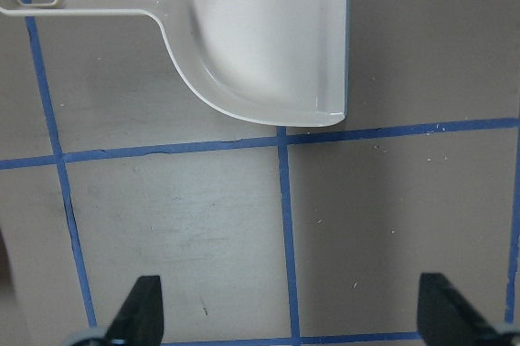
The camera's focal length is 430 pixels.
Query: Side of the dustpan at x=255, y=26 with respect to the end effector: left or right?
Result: left
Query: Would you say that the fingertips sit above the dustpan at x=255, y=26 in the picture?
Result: no
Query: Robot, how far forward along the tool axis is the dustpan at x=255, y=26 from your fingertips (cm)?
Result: 28
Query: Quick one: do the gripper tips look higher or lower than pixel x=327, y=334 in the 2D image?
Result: higher
